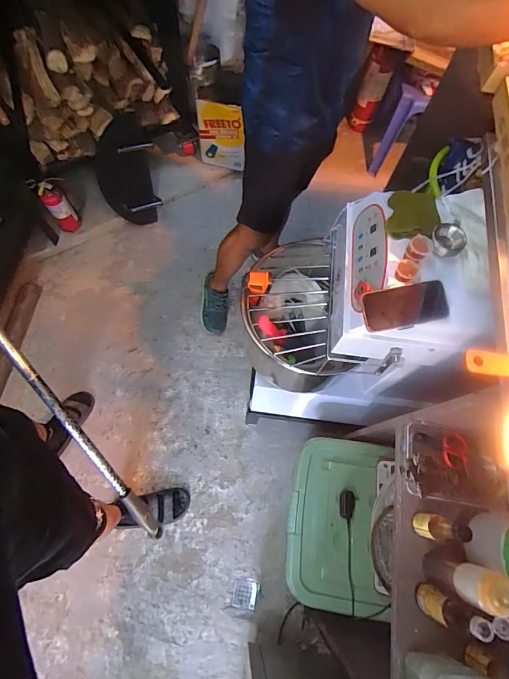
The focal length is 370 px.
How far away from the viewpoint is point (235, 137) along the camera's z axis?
1750 mm

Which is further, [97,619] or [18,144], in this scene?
[18,144]

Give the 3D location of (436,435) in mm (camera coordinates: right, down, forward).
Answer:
(412, 217, 833)

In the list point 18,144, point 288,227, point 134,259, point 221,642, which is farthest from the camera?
point 288,227

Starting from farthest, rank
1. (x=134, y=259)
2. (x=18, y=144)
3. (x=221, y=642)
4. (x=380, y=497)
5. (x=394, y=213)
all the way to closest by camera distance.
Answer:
(x=134, y=259) → (x=18, y=144) → (x=221, y=642) → (x=380, y=497) → (x=394, y=213)

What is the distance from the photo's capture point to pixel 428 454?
2.738 feet

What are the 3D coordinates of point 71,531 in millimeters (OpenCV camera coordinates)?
(-368, 386, 739)

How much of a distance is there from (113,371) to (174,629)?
3.200 feet

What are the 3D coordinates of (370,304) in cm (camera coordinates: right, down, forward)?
(22.8, -6.9, 71.9)

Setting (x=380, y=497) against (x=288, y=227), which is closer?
(x=380, y=497)

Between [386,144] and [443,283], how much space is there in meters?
1.49

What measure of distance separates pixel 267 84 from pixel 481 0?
1.539ft

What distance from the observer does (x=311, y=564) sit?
1021mm

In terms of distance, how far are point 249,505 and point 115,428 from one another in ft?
2.02

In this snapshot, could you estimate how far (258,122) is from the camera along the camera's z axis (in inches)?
38.35

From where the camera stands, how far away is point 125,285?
67.81 inches

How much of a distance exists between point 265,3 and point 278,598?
5.652 feet

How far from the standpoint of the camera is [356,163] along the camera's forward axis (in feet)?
6.60

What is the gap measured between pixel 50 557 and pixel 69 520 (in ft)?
0.23

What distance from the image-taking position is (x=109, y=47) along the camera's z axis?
54.12 inches

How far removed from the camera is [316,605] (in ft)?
3.26

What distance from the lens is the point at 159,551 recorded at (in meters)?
1.37
